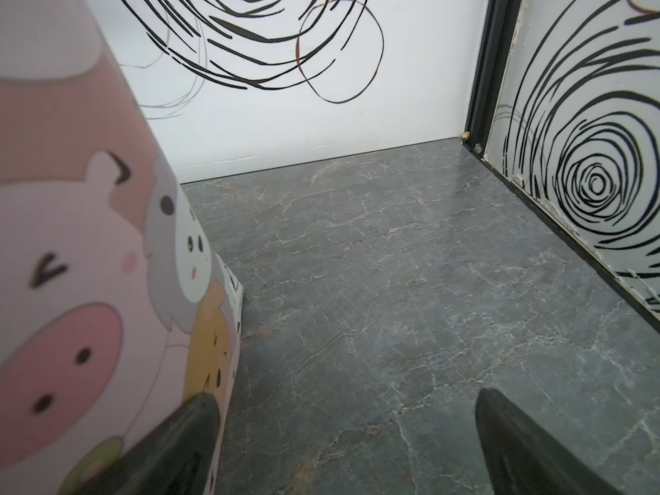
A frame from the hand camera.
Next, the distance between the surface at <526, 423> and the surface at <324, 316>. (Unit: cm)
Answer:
17.1 cm.
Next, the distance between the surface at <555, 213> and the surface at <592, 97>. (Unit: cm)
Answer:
12.3 cm.
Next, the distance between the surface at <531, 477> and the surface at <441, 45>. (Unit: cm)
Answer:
46.5 cm.
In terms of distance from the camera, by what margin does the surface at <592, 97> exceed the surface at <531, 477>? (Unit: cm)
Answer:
19.6 cm.
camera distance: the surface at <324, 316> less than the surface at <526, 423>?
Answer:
No.
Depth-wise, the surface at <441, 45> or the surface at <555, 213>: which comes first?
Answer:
The surface at <555, 213>.
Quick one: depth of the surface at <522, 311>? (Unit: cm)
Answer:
20.8 cm.
